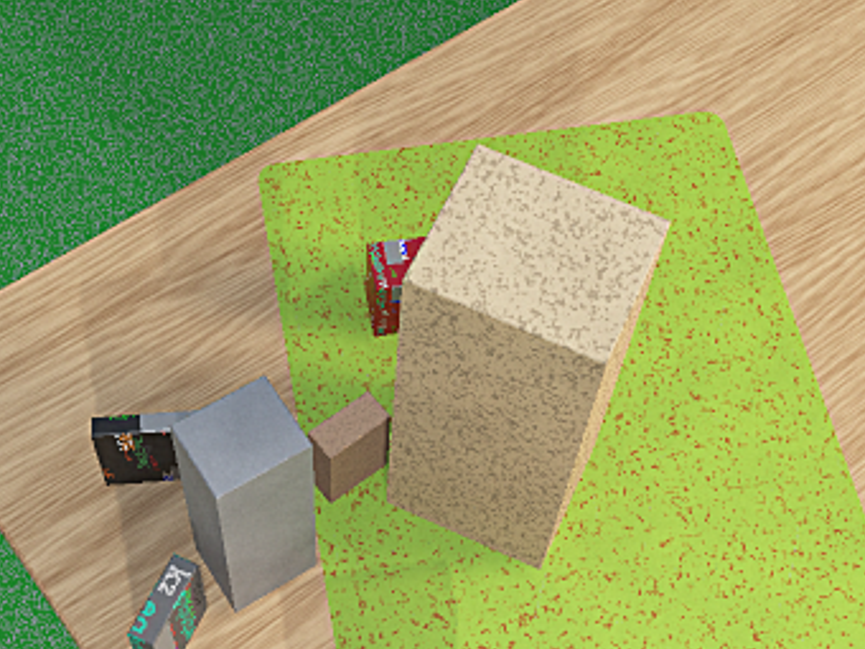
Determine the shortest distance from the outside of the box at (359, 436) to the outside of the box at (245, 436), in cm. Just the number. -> 2.4
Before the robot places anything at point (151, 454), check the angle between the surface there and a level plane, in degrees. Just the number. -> 90
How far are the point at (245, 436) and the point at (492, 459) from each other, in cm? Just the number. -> 13.0
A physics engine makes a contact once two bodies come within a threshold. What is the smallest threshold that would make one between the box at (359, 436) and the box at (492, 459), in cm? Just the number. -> 1.0
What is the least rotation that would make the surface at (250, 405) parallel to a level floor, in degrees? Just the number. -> 0
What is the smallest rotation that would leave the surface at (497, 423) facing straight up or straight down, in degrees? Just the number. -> 90
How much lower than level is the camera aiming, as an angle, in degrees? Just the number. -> 60
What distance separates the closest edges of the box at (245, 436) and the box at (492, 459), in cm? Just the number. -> 5.4
